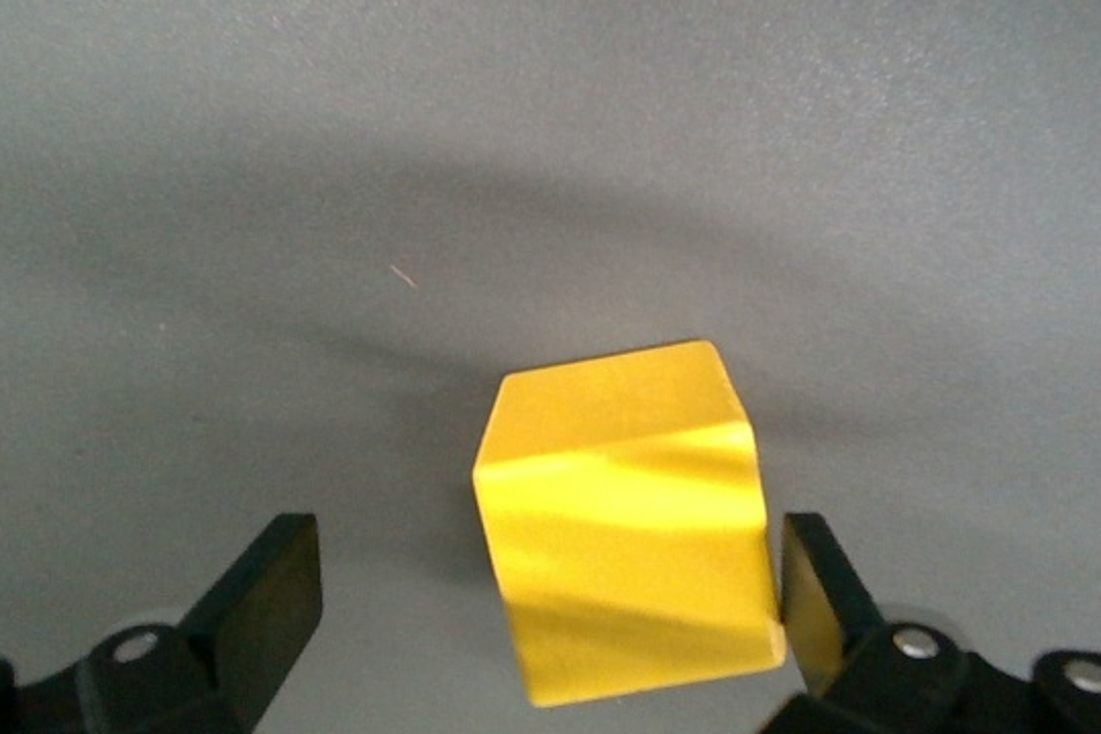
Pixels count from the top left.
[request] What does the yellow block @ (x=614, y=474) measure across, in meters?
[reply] It measures about 0.05 meters.
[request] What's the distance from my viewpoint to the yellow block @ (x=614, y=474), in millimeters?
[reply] Estimated at 132 millimeters.
